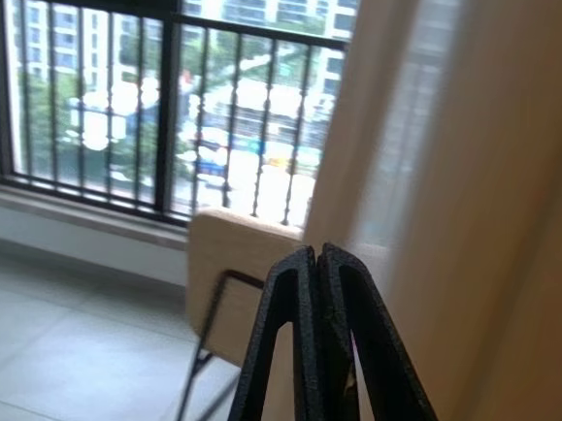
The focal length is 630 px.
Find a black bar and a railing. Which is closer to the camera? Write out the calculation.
Black bar: at (274, 41), depth ≈ 216.1 cm
Railing: at (152, 133), depth ≈ 244.5 cm
Comparison: 216.1 < 244.5
Answer: black bar
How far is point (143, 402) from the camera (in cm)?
201.1
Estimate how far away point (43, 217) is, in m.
2.59
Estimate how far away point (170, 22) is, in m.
2.22
